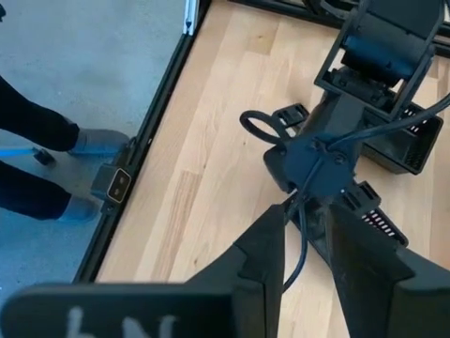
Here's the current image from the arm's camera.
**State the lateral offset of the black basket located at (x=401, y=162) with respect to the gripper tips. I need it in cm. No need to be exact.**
right: 19

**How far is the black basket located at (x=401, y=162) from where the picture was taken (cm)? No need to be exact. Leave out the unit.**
47

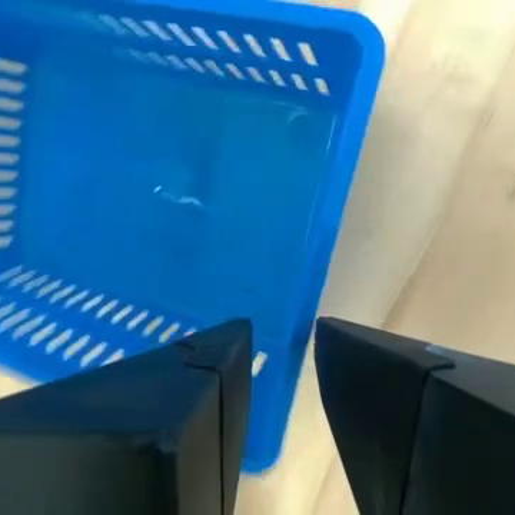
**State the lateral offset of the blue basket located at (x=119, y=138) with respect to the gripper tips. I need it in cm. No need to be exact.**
left: 6

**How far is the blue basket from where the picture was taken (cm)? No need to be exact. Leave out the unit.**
18

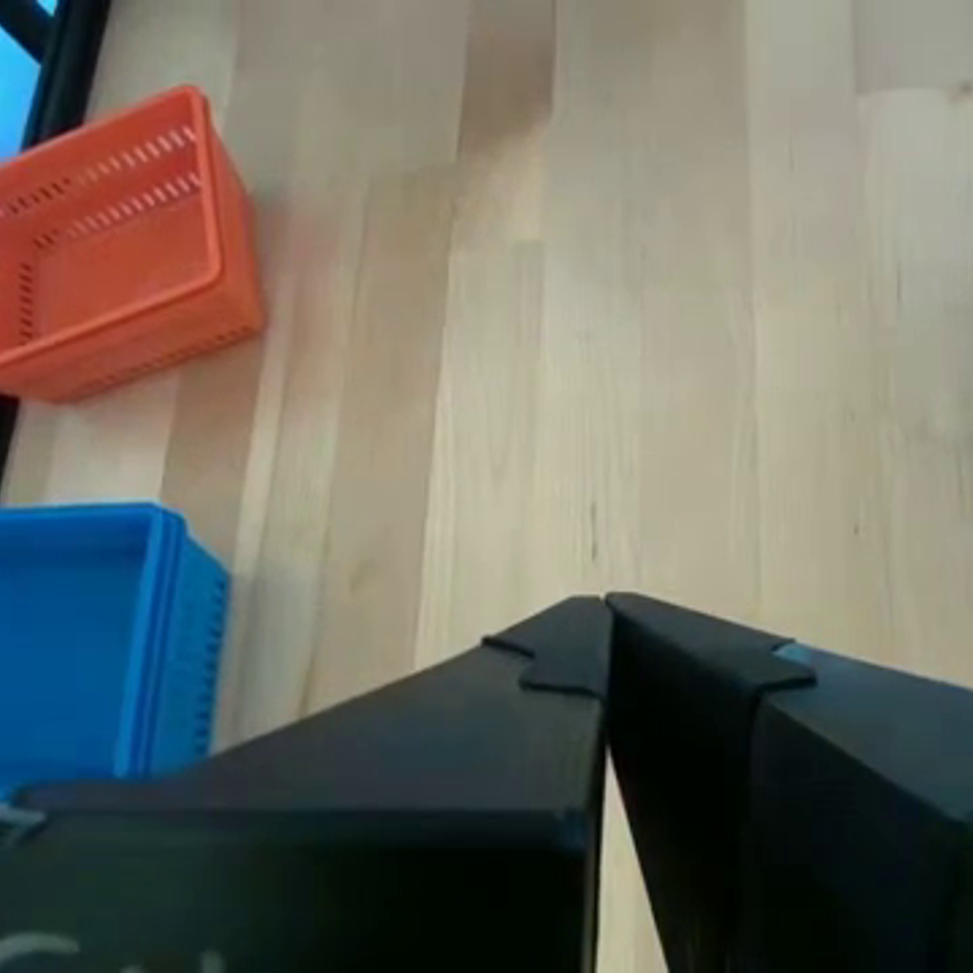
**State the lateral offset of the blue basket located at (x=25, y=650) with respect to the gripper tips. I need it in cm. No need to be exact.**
left: 24

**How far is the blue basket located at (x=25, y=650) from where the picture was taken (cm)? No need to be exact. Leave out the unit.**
40

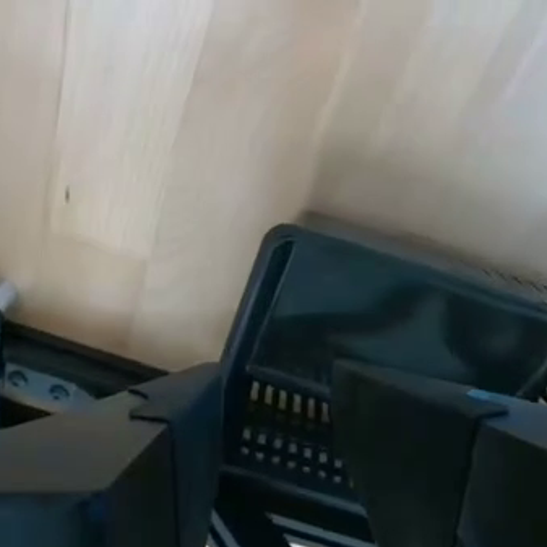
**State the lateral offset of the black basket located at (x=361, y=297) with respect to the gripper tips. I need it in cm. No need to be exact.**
right: 5

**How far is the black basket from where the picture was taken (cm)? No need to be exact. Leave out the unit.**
23

